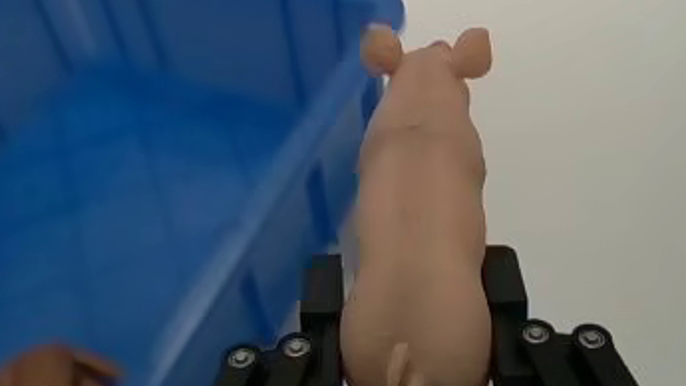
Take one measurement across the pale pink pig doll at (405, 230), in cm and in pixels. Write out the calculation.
Physical size ≈ 2.6 cm
Edges: (357, 229), (484, 232)
Apparent size = sqrt((484 - 357)^2 + (232 - 229)^2) = 127 px
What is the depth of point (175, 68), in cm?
36.8
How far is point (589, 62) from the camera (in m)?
0.37
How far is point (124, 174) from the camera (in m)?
0.33
